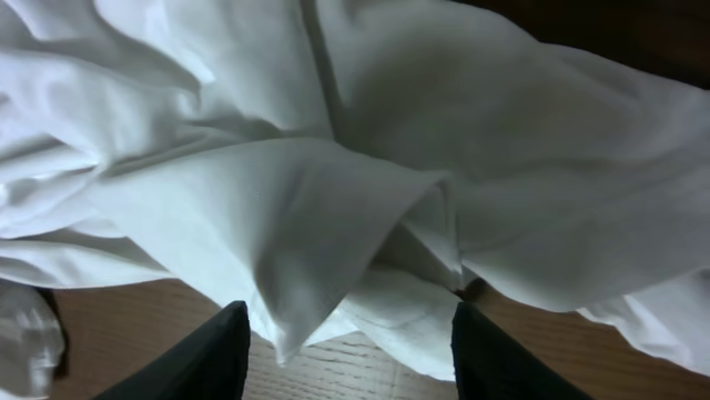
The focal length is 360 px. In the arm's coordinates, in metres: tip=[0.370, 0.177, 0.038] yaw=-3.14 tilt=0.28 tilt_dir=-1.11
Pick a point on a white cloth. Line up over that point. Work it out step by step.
White cloth: at (257, 143)
Going straight down, the gripper lands at: (358, 303)
Error right in the image: about -0.028 m
Error up in the image: about 0.048 m
Image right, in the arm's axes = (cos(yaw), sin(yaw)) = (cos(-3.14), sin(-3.14)) = (-1.000, -0.002)
Image up, in the arm's axes = (-sin(yaw), cos(yaw)) = (0.002, -1.000)
Move = error right * image right + error up * image up = -0.028 * (-1.000, -0.002) + 0.048 * (0.002, -1.000) = (0.028, -0.048) m
Target = tip + move = (0.370, 0.177) + (0.028, -0.048) = (0.398, 0.129) m
Distance to move = sqrt(0.028^2 + (-0.048)^2) = 0.056 m
Already lined up (within 0.02 m)? 0.056 >= 0.02, so no
